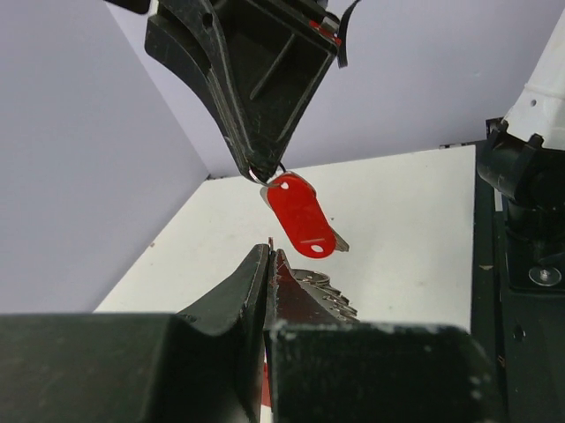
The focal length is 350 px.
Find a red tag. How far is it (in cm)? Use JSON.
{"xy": [293, 202], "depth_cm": 16.4}
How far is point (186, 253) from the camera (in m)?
0.770
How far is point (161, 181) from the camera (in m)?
0.920
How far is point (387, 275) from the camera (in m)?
0.507
